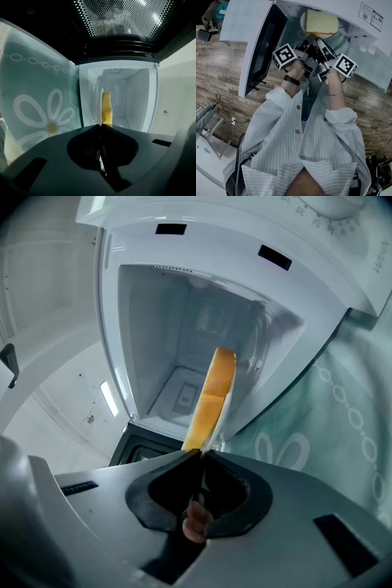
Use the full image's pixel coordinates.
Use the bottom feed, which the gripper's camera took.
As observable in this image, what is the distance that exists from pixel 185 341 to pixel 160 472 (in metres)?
0.382

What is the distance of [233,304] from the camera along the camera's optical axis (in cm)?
26.4

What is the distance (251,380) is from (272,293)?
11.0 cm

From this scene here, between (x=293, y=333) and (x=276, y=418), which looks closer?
(x=293, y=333)

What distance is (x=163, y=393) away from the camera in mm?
339

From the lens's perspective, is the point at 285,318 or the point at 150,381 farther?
the point at 150,381

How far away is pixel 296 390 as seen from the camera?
0.111 meters

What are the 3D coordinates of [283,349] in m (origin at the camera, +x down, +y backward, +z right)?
(-0.045, -0.097, 0.090)

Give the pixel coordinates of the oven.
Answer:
[284,292]

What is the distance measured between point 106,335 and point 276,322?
206mm

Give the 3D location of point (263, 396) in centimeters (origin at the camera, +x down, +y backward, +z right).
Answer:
(0.6, -13.3, 8.6)

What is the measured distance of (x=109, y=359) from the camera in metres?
0.141

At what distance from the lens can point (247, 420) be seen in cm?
17.2

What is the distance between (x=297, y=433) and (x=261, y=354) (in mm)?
106

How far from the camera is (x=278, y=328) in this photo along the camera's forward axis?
0.108 meters

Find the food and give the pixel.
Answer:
(211, 397)

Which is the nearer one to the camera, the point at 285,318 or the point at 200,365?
the point at 285,318

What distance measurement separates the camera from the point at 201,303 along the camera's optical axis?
282 mm

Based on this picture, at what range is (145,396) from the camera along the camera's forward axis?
26.6 centimetres
